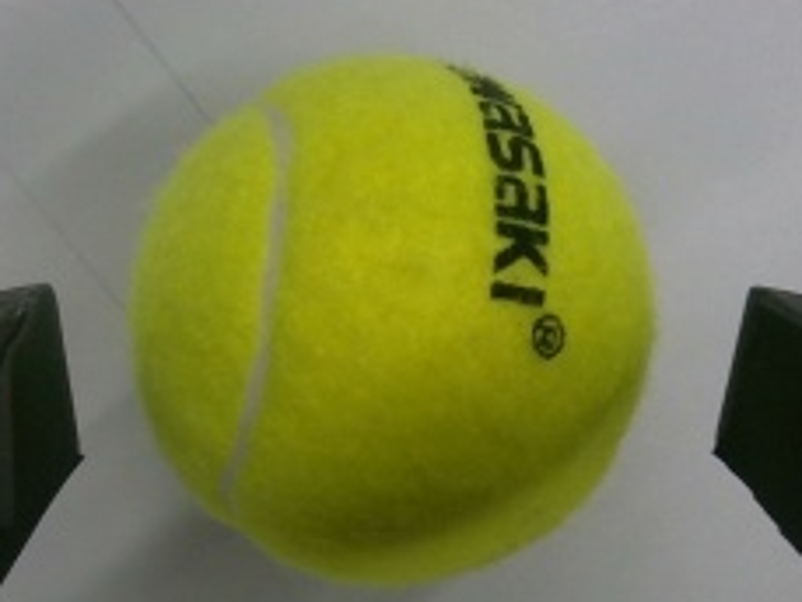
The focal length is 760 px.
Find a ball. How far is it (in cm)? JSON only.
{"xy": [393, 309], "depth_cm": 7.2}
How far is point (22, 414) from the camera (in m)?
0.081
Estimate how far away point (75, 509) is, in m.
0.130
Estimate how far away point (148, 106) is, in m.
0.125
